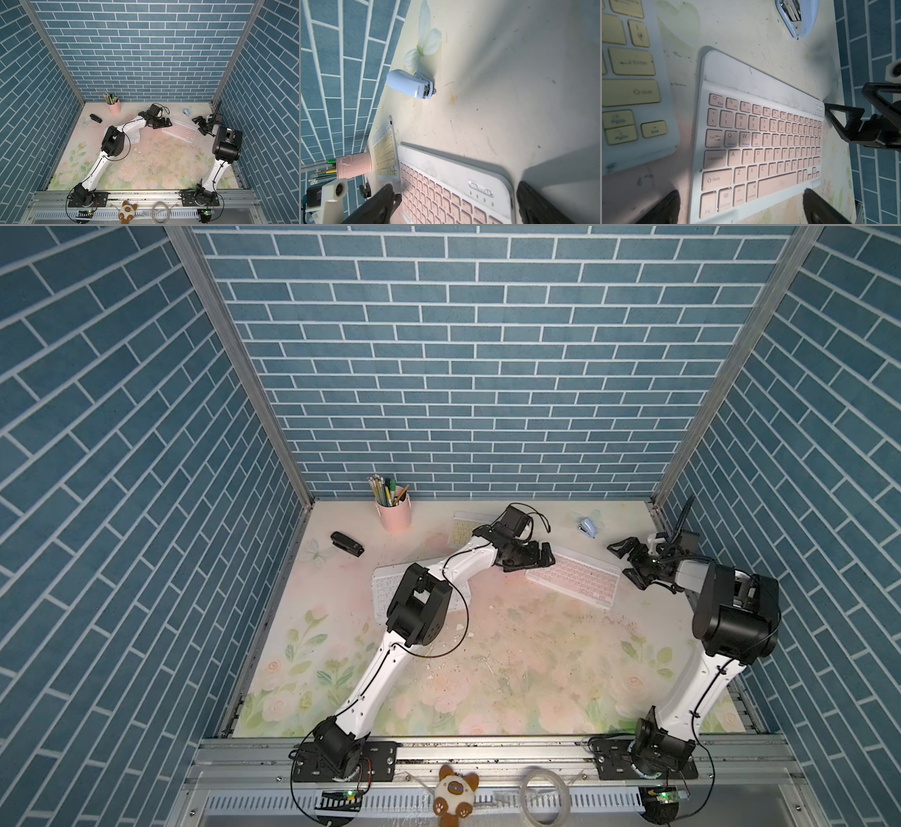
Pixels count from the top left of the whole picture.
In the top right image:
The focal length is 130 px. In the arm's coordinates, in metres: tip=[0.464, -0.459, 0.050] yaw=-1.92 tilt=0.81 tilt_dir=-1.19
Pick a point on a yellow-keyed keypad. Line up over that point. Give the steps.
Yellow-keyed keypad: at (614, 77)
Going straight down, the gripper lands at: (725, 178)
Offset right in the image ≈ -0.074 m
Offset up in the image ≈ 0.073 m
Image right, in the arm's axes = (cos(yaw), sin(yaw)) = (cos(-1.92), sin(-1.92)) = (-0.342, -0.940)
Image up, in the arm's axes = (-sin(yaw), cos(yaw)) = (0.940, -0.342)
Move = offset right × image right + offset up × image up = -0.074 × (-0.342, -0.940) + 0.073 × (0.940, -0.342) = (0.094, 0.045) m
Target = tip + move = (0.464, -0.459) + (0.094, 0.045) = (0.558, -0.414) m
Distance to move = √(0.094² + 0.045²) = 0.104 m
Lined up already (within 0.02 m)? 0.104 ≥ 0.02, so no
